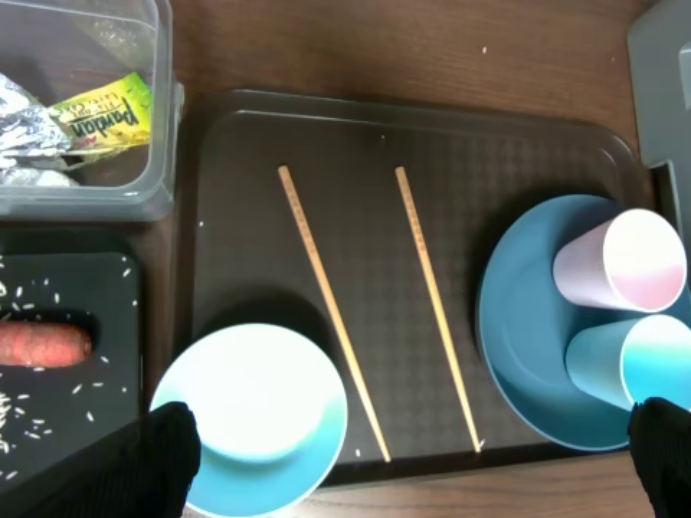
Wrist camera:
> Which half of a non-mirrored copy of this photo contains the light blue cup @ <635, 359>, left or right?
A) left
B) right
B) right
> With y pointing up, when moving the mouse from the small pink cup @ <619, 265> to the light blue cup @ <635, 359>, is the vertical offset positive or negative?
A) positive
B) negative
B) negative
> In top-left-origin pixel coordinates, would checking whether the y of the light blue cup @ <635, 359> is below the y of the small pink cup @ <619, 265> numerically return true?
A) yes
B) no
B) no
